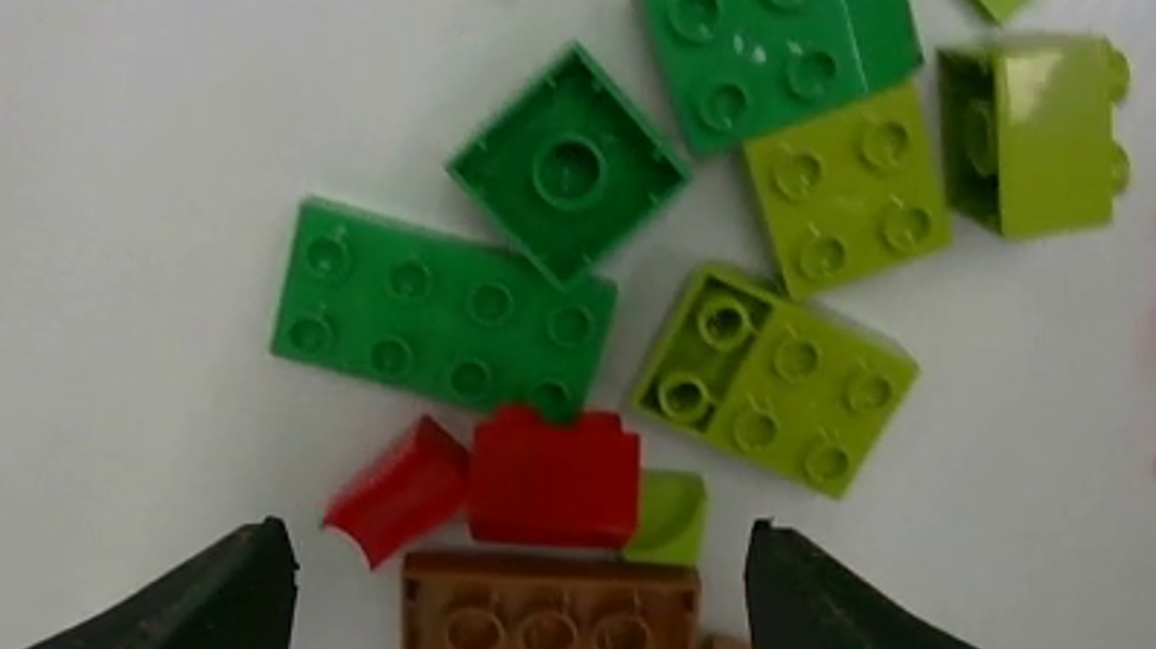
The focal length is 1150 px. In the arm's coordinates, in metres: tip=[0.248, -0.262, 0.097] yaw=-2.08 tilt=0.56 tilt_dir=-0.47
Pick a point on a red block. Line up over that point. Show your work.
Red block: at (551, 472)
Going straight down, the gripper lands at: (539, 380)
Error right in the picture ≈ 0.002 m
Error up in the picture ≈ -0.012 m
Picture right, in the arm's axes = (cos(yaw), sin(yaw)) = (cos(-2.08), sin(-2.08)) = (-0.487, -0.873)
Picture up, in the arm's axes = (-sin(yaw), cos(yaw)) = (0.873, -0.487)
Move = error right · picture right + error up · picture up = 0.002 · (-0.487, -0.873) + (-0.012) · (0.873, -0.487) = (-0.011, 0.004) m
Target = tip + move = (0.248, -0.262) + (-0.011, 0.004) = (0.237, -0.258) m
Length of the move = √((-0.011)² + 0.004²) = 0.012 m
Lined up before moving (within 0.02 m)? 0.012 < 0.02, so yes
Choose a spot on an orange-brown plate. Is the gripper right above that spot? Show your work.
Orange-brown plate: at (548, 627)
Going straight down, the gripper lands at: (539, 380)
Error right in the picture ≈ 0.000 m
Error up in the picture ≈ -0.058 m
Picture right, in the arm's axes = (cos(yaw), sin(yaw)) = (cos(-2.08), sin(-2.08)) = (-0.487, -0.873)
Picture up, in the arm's axes = (-sin(yaw), cos(yaw)) = (0.873, -0.487)
Move = error right · picture right + error up · picture up = 0.000 · (-0.487, -0.873) + (-0.058) · (0.873, -0.487) = (-0.051, 0.028) m
Target = tip + move = (0.248, -0.262) + (-0.051, 0.028) = (0.197, -0.234) m
Length of the move = √((-0.051)² + 0.028²) = 0.058 m
Lined up (within 0.02 m)? 0.058 ≥ 0.02, so no
